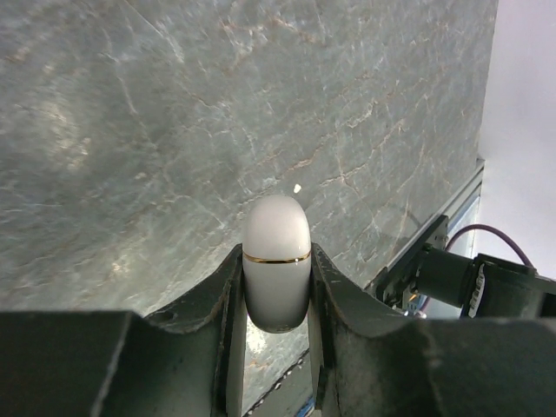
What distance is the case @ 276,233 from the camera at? 10.4 centimetres
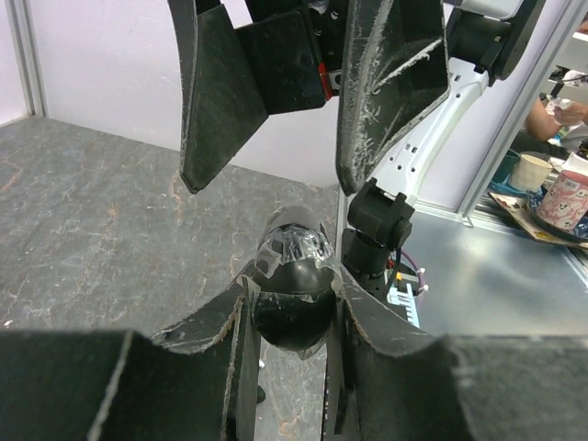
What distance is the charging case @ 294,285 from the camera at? 9.5 centimetres
